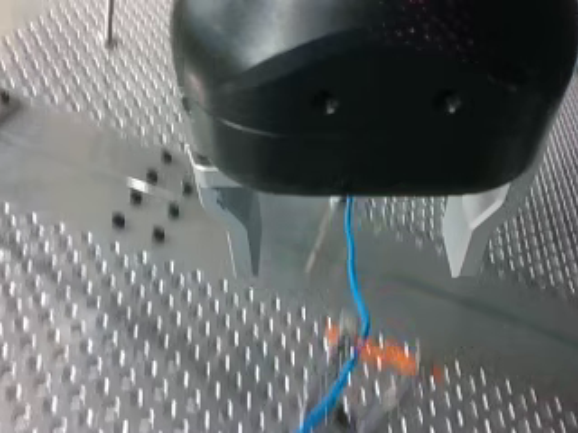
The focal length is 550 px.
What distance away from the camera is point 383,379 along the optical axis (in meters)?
0.38

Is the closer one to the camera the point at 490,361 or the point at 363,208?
the point at 490,361

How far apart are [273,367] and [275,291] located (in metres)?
0.07

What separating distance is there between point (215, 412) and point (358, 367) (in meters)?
0.11

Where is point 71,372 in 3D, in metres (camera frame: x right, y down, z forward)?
(-0.124, 0.089, 0.318)

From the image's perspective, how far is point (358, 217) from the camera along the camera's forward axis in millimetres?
504

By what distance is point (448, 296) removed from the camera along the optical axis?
459 millimetres

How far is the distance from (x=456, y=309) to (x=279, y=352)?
0.17m

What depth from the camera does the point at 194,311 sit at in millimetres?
372

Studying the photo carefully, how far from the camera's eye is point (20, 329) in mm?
332

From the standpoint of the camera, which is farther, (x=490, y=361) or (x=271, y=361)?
(x=490, y=361)

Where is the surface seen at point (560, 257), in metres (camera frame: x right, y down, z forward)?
(0.275, 0.041, 0.544)

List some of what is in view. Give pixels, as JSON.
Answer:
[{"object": "blue cable", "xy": [351, 244]}]

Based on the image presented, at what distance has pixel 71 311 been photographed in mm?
350

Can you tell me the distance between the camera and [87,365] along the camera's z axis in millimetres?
324

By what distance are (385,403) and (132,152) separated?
0.29 metres

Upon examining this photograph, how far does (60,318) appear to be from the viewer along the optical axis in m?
0.34
